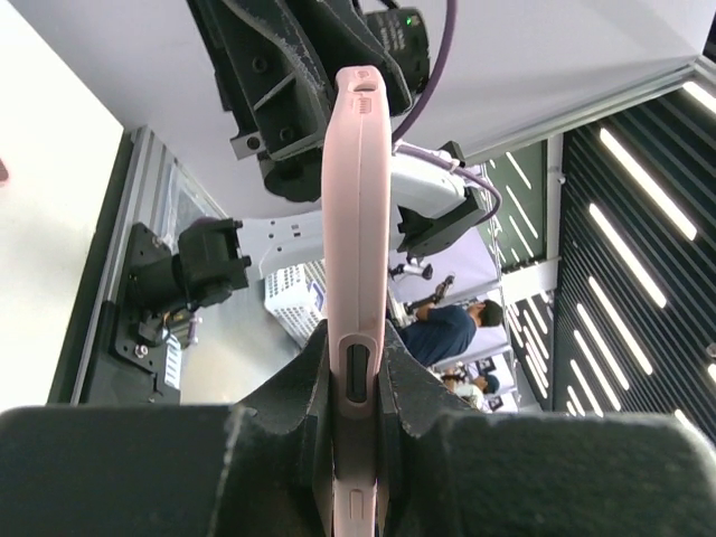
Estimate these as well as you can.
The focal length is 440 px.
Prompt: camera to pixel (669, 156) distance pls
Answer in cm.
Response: Estimated at 268.9 cm.

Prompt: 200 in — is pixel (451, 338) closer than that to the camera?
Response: yep

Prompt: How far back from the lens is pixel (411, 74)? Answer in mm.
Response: Looks like 277 mm.

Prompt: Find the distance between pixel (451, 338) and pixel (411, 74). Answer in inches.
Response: About 110.8 in, straight-line.

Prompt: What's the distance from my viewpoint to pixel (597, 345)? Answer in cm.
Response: It's 454.9 cm away.

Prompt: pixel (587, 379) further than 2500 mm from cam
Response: yep

